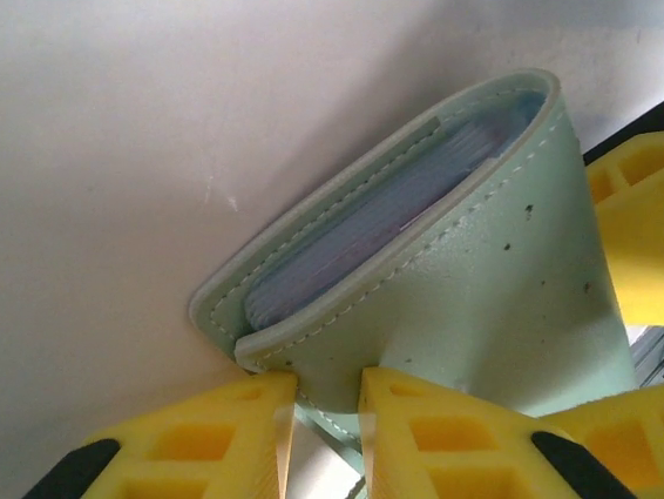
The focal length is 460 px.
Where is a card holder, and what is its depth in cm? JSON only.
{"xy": [445, 263], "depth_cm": 7.9}
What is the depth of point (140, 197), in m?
0.068
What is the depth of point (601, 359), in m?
0.109
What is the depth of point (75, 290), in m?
0.067
